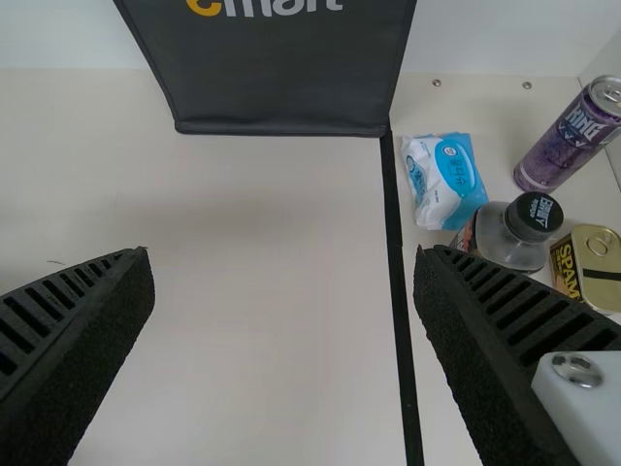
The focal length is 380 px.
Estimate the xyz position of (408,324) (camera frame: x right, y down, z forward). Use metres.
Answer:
(0.110, 0.104, 0.430)

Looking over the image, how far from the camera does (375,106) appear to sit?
19.66 inches

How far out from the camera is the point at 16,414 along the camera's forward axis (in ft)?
0.198

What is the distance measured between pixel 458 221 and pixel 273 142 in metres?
0.268

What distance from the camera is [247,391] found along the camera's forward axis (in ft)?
1.301

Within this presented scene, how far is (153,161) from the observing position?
515 mm

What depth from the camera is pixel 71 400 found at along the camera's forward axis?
2.78 inches

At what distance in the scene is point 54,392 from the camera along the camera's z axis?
6.6 centimetres

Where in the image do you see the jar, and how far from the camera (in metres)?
[513,234], 0.325 metres

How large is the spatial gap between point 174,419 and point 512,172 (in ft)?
1.702

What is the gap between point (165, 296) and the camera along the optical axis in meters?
0.437

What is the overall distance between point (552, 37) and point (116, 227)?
2.153 ft

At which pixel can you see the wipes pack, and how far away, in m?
(446,180), 0.452 m

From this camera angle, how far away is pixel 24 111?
21.53 inches

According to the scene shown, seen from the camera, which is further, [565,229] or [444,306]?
[565,229]

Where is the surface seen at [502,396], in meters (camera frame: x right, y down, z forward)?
(0.032, 0.028, 0.064)

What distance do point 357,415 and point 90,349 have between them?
36.4 centimetres

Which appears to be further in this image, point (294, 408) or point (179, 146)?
point (179, 146)

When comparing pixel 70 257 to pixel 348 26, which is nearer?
pixel 348 26
